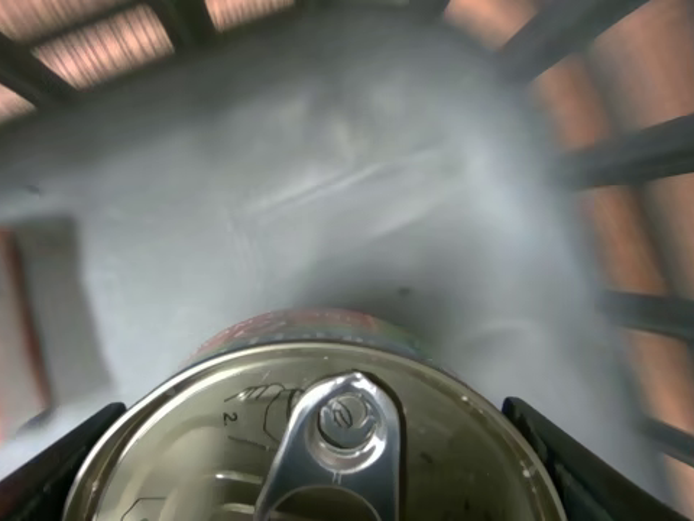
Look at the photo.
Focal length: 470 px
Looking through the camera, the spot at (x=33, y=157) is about 118 mm away.
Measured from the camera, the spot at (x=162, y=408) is 69 mm away.
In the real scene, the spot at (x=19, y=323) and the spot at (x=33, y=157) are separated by 45 mm, point to point.
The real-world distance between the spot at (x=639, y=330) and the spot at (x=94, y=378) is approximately 141 mm.
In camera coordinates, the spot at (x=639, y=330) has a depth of 113 mm.
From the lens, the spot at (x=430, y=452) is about 71 mm away.
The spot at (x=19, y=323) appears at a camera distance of 121 mm.
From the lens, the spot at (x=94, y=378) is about 127 mm away.
